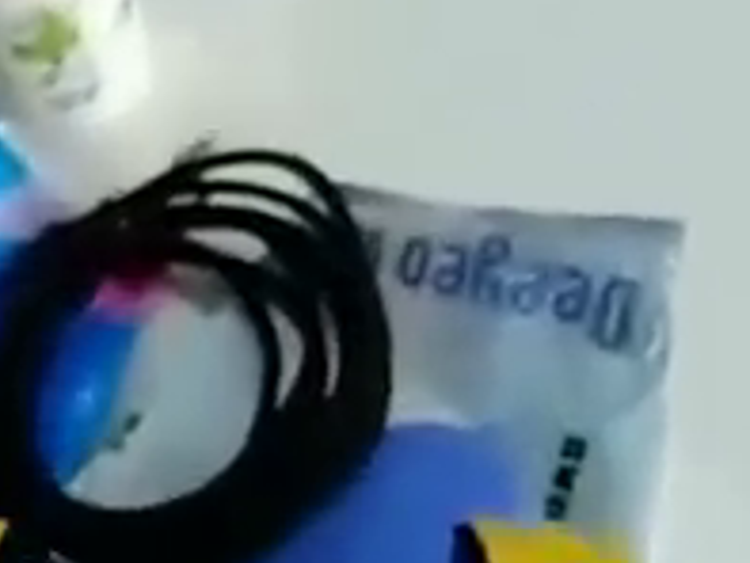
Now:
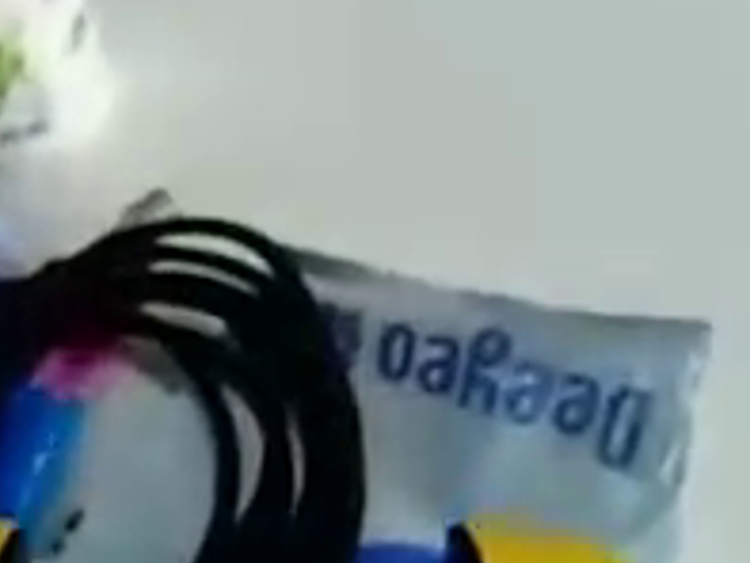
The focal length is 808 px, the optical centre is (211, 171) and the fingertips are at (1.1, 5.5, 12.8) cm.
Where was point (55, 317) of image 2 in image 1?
[107, 253]
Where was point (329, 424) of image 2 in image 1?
[360, 328]
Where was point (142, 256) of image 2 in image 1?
[194, 189]
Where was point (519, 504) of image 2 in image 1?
[523, 388]
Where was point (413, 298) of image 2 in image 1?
[426, 216]
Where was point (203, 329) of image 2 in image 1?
[245, 254]
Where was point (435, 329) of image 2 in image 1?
[448, 239]
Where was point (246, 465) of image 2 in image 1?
[287, 367]
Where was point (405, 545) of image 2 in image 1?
[424, 424]
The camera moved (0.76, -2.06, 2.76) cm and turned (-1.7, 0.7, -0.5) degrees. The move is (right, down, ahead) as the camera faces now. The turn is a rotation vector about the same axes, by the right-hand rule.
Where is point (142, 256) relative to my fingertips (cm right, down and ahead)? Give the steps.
Match in image 1: (194, 189)
Lens distortion: small
Without the rotation = (194, 189) rotated by (1.7, -0.7, 0.5) degrees = (184, 165)
Parallax in y = 165 − 256 = -91 px
Pixels from centre = 165 − 171 = -6 px
Depth = (focal length × move down − pixels from centre × move ahead) / parallax = (808 × (-2.06) − (-6) × 2.76) / (-91) = (-1664.48 − (-16.56)) / (-91) = -1647.92 / (-91) = 18.1 cm
Right of the camera = (x − centre x) × depth / focal length = (142 − 211) × 18.1 / 808 = -1.5 cm
Down from the camera = (y − centre y) × depth / focal length = (256 − 171) × 18.1 / 808 = 1.9 cm
From the fingertips = (right, down, depth) − fingertips = (-1.5, 1.9, 18.1) − (1.1, 5.5, 12.8) = (-2.6, -3.6, 5.3) cm
If I closed now, would that point be between the fingertips? no
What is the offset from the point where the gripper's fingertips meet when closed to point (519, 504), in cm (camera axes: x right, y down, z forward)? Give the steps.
Match in image 1: (523, 388)
Lens distortion: too large to triangulate
Depth ≈ 13.3 cm
Right of the camera ≈ 5.7 cm
Down from the camera ≈ 6.2 cm
From the fingertips = (right, down, depth) − fingertips = (5.7, 6.2, 13.3) − (1.1, 5.5, 12.8) = (4.6, 0.7, 0.5) cm
If I closed now, would that point be between the fingertips? maybe
